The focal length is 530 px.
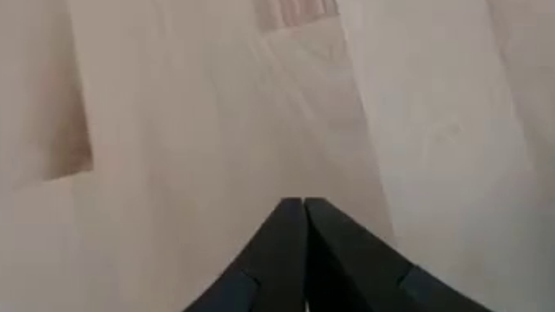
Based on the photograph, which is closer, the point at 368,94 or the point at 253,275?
the point at 253,275

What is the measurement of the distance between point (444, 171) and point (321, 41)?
2.27 inches

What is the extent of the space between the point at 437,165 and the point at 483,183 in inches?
0.58

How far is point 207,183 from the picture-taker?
0.583 feet

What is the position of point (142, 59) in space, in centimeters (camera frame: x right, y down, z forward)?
(-4.8, -3.4, 18.4)

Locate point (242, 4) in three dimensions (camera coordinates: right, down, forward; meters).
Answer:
(-0.012, -0.053, 0.182)

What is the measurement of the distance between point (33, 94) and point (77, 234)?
5.3 cm

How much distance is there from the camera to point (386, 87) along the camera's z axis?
17.4 centimetres

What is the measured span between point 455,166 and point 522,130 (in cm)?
2.3

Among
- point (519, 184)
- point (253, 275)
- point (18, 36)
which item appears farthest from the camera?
point (18, 36)

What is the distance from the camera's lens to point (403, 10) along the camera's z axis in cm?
17.6

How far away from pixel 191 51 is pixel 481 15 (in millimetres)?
97

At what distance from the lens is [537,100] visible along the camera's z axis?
0.554 ft

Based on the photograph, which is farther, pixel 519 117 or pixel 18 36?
pixel 18 36

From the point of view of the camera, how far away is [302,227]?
9.0 cm

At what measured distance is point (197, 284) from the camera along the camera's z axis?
175 mm

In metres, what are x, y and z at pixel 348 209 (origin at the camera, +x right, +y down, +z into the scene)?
(0.022, 0.017, 0.172)

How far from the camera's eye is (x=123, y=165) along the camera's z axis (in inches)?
7.15

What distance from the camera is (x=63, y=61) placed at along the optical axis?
187 millimetres

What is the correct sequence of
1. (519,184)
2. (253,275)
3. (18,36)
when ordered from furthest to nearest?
1. (18,36)
2. (519,184)
3. (253,275)

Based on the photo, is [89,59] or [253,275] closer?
[253,275]

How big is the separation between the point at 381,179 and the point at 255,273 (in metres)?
0.107

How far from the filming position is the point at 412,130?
0.172 m
